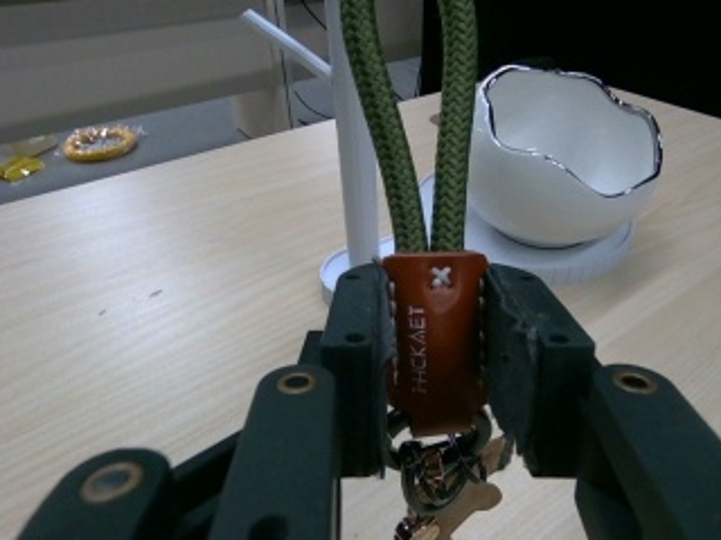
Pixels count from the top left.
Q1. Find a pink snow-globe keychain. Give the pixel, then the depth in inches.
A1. pink snow-globe keychain not visible

